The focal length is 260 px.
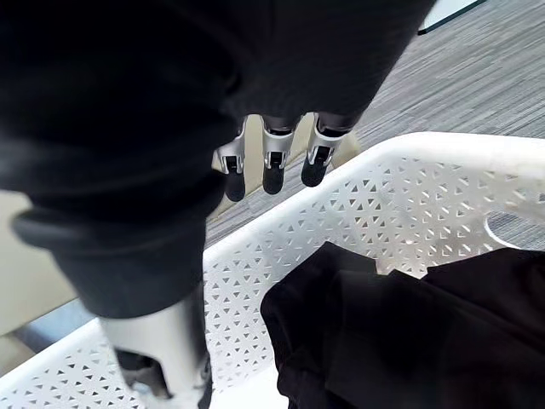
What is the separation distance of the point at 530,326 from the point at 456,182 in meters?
0.103

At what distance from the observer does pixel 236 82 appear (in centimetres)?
5.6

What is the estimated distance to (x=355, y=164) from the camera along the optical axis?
17.4cm

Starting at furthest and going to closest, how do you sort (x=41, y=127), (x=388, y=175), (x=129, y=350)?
(x=388, y=175)
(x=129, y=350)
(x=41, y=127)

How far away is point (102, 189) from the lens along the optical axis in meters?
0.045

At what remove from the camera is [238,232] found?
0.567ft

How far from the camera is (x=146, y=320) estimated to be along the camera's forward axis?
0.213ft

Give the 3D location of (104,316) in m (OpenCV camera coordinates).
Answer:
(-0.041, 0.026, 0.065)

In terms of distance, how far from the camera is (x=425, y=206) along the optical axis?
182 mm

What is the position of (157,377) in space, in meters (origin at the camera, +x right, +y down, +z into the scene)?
(-0.030, 0.045, 0.072)

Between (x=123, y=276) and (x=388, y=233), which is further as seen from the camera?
(x=388, y=233)

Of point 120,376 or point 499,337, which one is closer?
point 499,337

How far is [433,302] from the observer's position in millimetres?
92

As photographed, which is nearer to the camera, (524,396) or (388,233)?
(524,396)

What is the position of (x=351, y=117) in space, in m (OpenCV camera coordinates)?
(0.033, -0.038, 0.099)

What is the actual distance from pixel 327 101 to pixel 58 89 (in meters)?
0.063

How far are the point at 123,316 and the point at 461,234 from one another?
0.657 ft

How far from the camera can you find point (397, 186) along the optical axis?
0.183 m

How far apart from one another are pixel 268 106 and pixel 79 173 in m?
0.047

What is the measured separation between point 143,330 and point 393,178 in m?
0.175

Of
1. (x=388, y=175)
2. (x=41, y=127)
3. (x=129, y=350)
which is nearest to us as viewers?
(x=41, y=127)

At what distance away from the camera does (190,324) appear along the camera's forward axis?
71 millimetres
